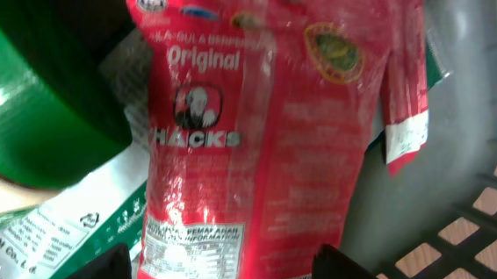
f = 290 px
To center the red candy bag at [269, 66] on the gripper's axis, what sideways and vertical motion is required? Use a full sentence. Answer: The in-plane displacement from the gripper axis to the red candy bag at [269, 66] amounts to 18mm right and 57mm up.
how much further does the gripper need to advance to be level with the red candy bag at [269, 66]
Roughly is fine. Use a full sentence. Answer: The remaining forward travel before the fingers are even with the red candy bag at [269, 66] is 34mm.
